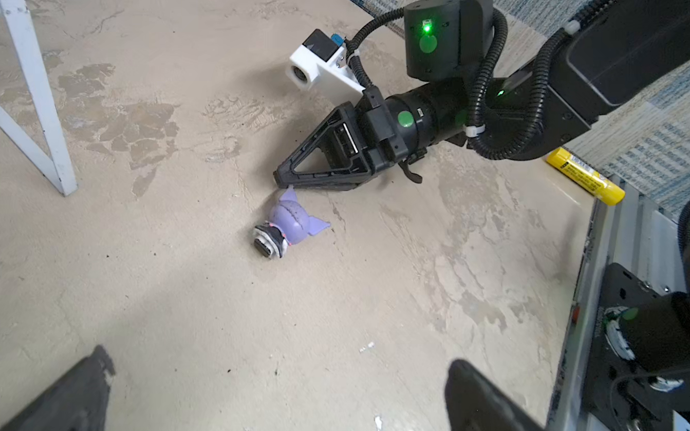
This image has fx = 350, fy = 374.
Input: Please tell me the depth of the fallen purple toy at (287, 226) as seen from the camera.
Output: About 293 mm
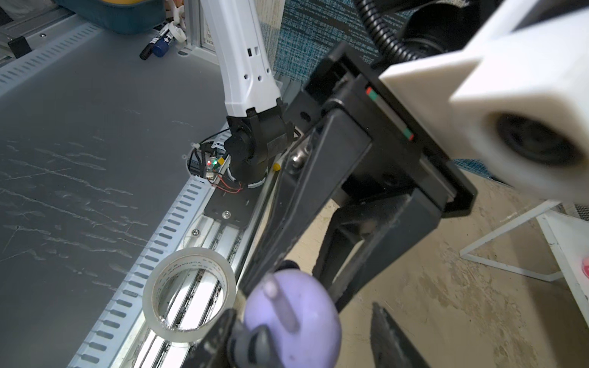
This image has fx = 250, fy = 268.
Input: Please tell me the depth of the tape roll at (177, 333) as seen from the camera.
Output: About 279 mm
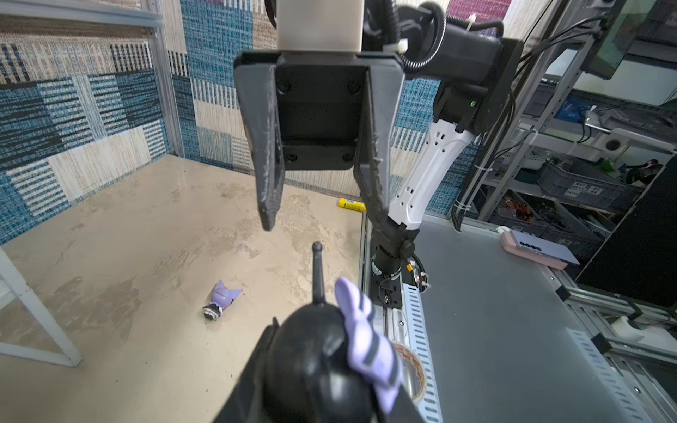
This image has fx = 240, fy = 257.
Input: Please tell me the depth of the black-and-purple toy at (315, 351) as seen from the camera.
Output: About 61 mm
